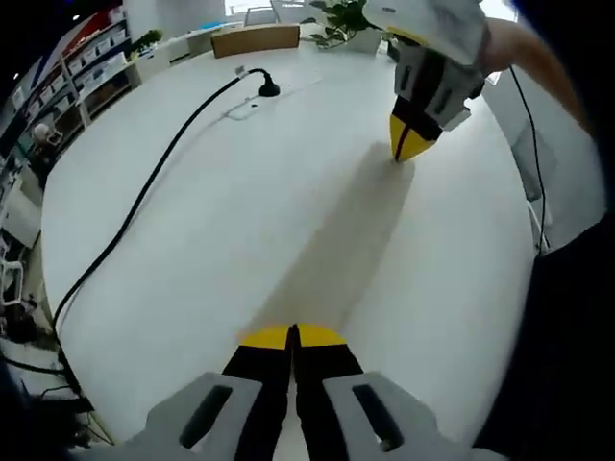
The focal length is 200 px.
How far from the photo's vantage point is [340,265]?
0.551 feet

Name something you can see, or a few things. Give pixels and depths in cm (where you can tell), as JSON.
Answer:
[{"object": "white table", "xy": [240, 221], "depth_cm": 18.3}, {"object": "black cable", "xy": [144, 192]}, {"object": "plant", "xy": [341, 21]}, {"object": "plug", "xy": [267, 89], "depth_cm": 27.9}, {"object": "wooden box", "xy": [255, 38]}]

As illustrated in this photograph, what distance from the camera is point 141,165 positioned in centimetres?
21.7

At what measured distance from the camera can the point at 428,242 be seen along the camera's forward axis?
0.594 feet

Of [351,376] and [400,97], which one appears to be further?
[400,97]

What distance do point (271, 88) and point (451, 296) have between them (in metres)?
0.387

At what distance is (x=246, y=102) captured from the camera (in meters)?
0.279

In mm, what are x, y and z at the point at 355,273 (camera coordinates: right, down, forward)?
(47, 34, 165)

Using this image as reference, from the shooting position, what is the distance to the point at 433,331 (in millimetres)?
142

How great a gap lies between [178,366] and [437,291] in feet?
0.814

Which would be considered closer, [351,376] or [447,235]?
[351,376]

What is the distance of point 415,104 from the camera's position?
5.19 inches

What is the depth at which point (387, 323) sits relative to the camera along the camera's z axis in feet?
0.482

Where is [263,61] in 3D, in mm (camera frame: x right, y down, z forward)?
(-95, -455, 394)

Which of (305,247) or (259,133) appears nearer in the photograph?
(305,247)

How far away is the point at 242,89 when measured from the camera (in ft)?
0.998

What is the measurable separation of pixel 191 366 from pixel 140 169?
25.8 centimetres

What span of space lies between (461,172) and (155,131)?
0.517 meters
